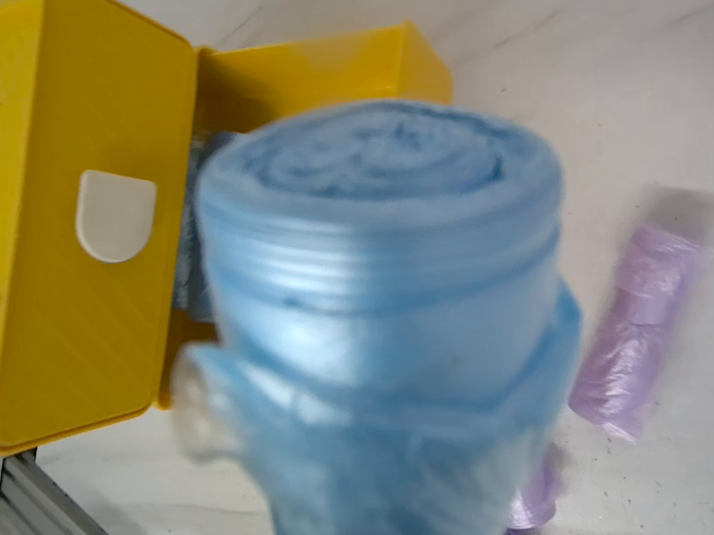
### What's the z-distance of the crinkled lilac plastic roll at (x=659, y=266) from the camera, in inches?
The crinkled lilac plastic roll at (x=659, y=266) sits about 9.4 inches away.

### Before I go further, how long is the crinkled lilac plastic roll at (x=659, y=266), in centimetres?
Looks like 10.1 centimetres.

